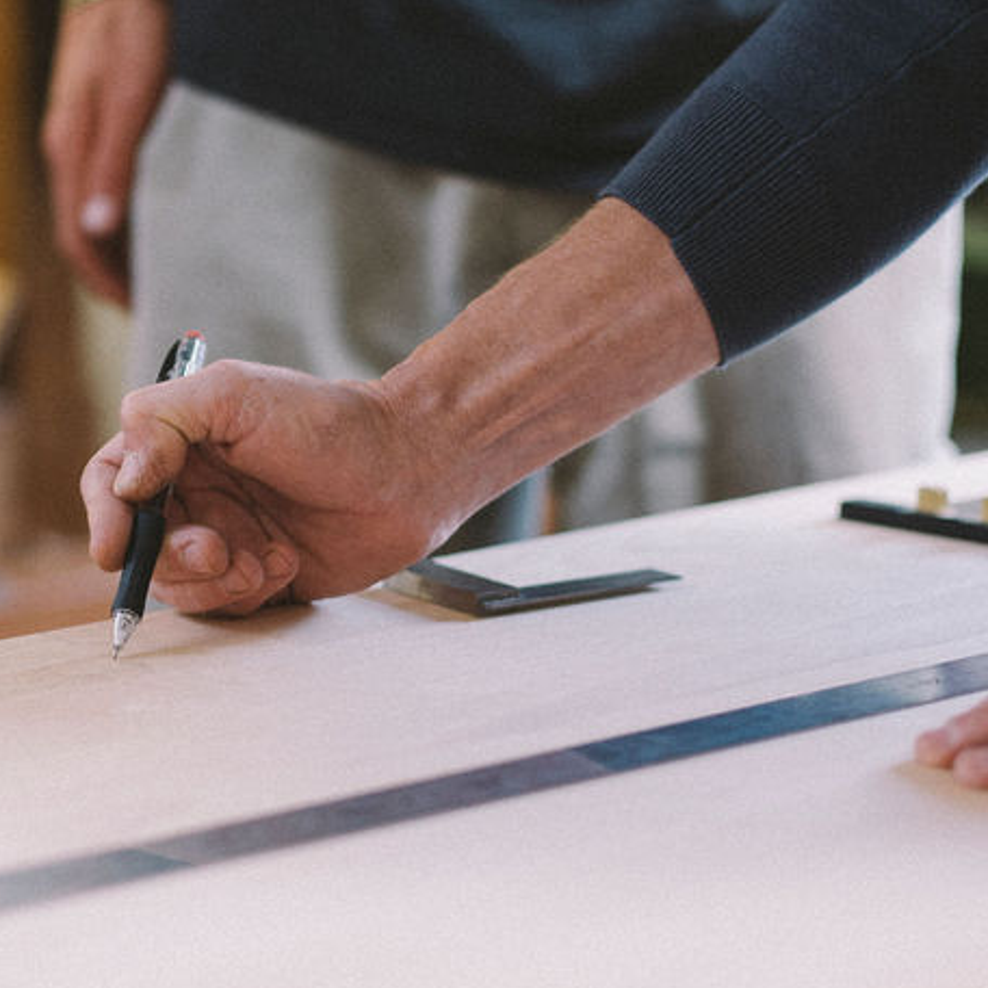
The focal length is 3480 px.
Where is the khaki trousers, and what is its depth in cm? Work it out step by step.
Pixel: (438, 245)
Endpoints: (133, 213), (945, 432)
Size in the image = sqrt((945 - 133)**2 + (432 - 213)**2) = 841 px
True size ~ 40.4 cm
Distance = focal length * true size / size in the image = 3480 * 40.4 / 841 = 167.2 cm
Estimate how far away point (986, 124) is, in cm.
140.0
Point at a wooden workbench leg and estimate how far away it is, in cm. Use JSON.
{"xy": [18, 154], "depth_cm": 271.7}
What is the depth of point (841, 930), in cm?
107.2
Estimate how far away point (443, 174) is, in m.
1.64
